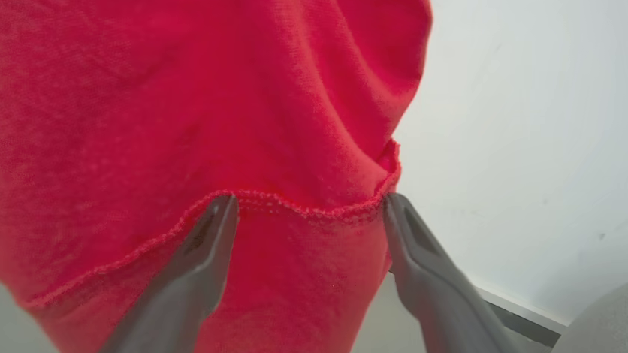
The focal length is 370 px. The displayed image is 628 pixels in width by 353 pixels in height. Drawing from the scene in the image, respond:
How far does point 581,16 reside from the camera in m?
0.444

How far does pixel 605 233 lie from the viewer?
0.513 m

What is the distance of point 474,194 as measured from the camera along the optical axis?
1.974 ft

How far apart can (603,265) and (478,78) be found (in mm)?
348

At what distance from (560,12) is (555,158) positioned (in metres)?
0.196

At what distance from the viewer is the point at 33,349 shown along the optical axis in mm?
575

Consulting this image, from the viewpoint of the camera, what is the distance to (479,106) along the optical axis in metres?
0.548

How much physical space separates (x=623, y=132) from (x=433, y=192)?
281mm

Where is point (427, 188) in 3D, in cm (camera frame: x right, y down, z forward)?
(20.2, 2.2, 64.4)

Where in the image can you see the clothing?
[164, 85]

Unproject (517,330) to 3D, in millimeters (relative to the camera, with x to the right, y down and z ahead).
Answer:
(373, 281, 633)

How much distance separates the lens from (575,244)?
0.541m

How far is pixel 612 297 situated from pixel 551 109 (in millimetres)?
258

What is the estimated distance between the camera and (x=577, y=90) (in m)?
0.474

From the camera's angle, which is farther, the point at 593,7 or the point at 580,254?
the point at 580,254

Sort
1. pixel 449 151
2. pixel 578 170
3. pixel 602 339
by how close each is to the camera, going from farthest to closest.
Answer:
pixel 449 151 > pixel 578 170 > pixel 602 339

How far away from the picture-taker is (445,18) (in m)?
0.530

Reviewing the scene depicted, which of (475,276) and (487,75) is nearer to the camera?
(487,75)
